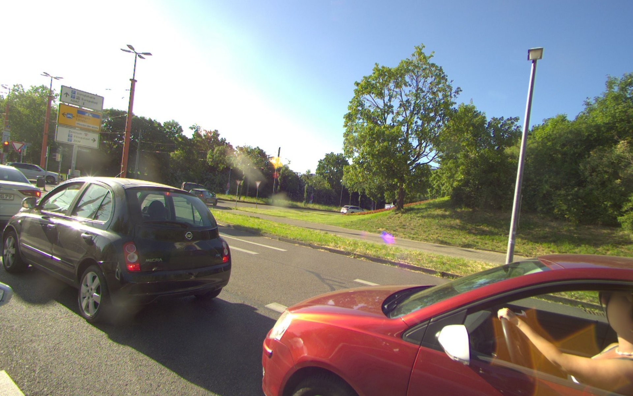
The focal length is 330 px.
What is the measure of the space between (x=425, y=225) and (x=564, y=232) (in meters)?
6.83

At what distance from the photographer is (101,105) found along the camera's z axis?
2083 cm

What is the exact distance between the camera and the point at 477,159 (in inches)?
892

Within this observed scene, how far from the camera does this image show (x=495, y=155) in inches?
776

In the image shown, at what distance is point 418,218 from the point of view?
854 inches

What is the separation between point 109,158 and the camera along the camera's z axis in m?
62.6

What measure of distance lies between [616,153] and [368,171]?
12041 millimetres

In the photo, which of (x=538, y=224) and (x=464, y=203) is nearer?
(x=538, y=224)

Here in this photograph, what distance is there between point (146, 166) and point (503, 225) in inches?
2570

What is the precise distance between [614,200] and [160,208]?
20140 millimetres

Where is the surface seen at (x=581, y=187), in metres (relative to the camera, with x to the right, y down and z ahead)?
(14.16, -0.97, 17.52)

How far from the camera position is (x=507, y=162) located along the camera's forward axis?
65.8 ft

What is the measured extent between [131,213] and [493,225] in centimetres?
1869

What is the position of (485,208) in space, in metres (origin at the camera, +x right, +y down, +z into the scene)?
(10.51, 0.11, 20.39)

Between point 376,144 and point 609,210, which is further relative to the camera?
point 376,144

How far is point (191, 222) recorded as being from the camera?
13.3 ft

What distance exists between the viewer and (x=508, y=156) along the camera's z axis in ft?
75.6

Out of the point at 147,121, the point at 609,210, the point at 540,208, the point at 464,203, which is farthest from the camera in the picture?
the point at 147,121

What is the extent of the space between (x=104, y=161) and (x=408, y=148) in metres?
62.7

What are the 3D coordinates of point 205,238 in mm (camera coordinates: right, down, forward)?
(-1419, 381, 4096)

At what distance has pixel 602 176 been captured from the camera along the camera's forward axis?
54.3 ft

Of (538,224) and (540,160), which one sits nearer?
(538,224)

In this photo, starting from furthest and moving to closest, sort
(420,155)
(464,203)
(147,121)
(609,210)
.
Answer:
(147,121)
(420,155)
(464,203)
(609,210)
